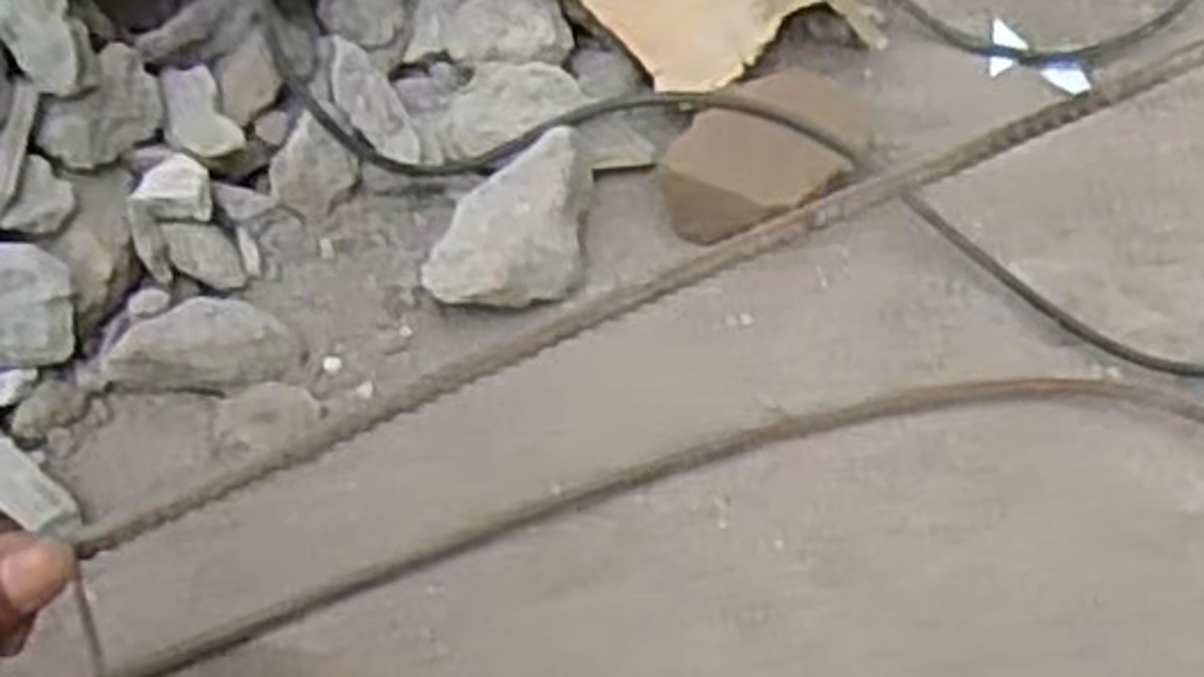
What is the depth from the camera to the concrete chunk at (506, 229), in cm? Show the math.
Edge pixels: (423, 288), (590, 161)
Physical size parallel to the image plane ≈ 10.4 cm
Size in pixels = √((590 − 423)² + (288 − 161)²) = 210 px
Focal length ≈ 1490 px
Depth = focal length × physical size / size in pixels = 1490 × 10.4 / 210 = 73.8 cm
